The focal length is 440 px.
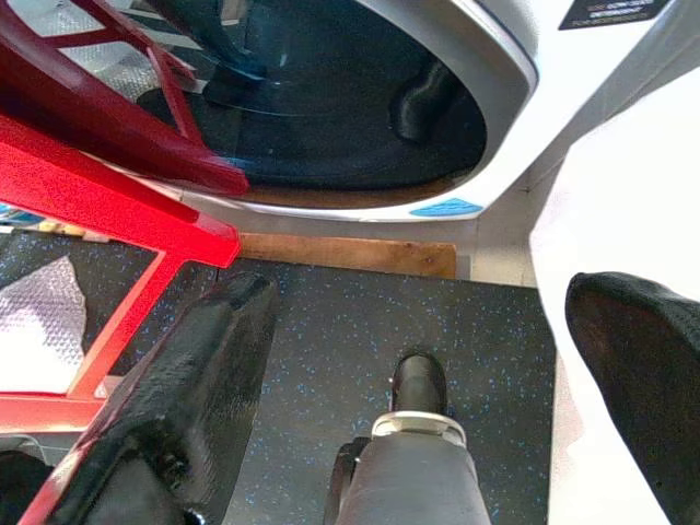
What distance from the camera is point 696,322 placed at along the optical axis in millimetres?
68

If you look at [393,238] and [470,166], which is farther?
[393,238]

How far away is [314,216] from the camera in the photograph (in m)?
0.689

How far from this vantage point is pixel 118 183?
1.433 ft

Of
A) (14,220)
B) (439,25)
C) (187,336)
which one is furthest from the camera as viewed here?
(14,220)

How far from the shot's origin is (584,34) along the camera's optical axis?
8.90 inches

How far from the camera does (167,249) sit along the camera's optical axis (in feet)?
1.744

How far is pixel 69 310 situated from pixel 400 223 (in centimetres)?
54.4

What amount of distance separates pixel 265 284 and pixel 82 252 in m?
0.722

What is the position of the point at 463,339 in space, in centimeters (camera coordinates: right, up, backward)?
(15.3, -11.8, -61.1)

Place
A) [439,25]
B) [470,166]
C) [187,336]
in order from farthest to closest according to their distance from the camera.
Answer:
1. [470,166]
2. [439,25]
3. [187,336]

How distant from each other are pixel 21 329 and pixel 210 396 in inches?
30.91

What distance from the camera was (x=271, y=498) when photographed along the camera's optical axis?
0.601 meters

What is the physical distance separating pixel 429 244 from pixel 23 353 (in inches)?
25.55

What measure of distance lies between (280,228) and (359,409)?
317mm

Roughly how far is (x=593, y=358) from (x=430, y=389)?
518 millimetres

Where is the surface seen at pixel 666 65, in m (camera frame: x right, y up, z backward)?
(0.288, 0.175, -0.402)

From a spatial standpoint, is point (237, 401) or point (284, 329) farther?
point (284, 329)

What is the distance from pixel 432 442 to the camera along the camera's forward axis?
250mm

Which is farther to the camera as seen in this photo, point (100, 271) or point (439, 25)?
point (100, 271)

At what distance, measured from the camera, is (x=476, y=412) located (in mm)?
596

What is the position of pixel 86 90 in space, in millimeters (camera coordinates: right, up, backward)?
(-230, 142, -374)

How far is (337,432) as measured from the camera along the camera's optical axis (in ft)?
1.990
